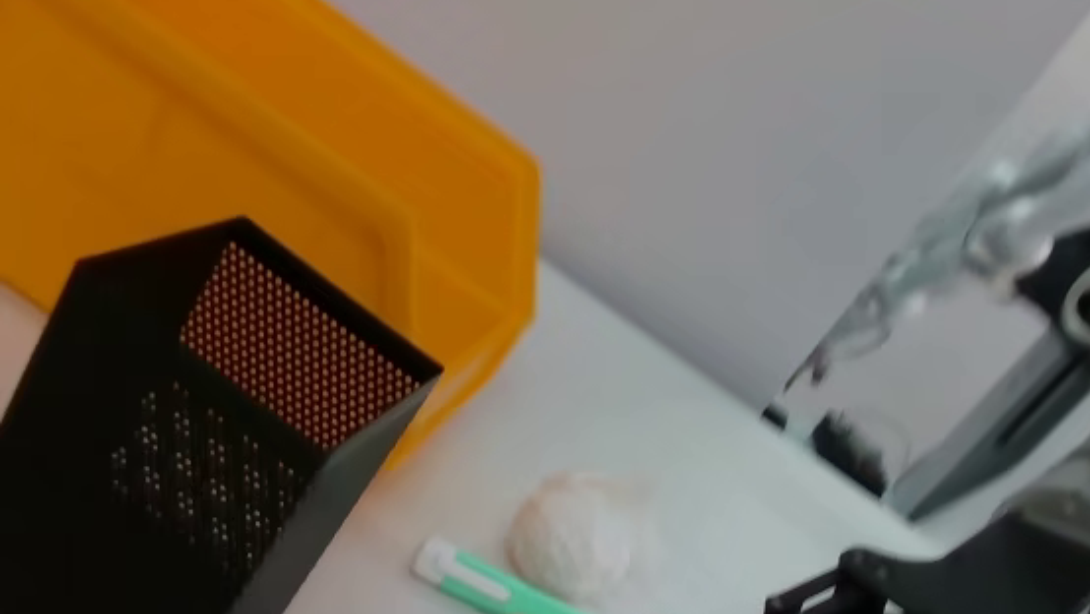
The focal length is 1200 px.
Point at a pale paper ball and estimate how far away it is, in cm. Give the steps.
Pixel: (579, 538)
Endpoints: (557, 594), (604, 477)
Span in pixels = √((604 - 557)² + (594 - 477)²) = 126 px
True span ≈ 5.0 cm
Distance = focal length · true span / span in pixels = 1200 · 5.0 / 126 = 47.6 cm
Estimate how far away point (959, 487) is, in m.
2.146
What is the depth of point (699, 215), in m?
0.767
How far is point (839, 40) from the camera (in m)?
0.709
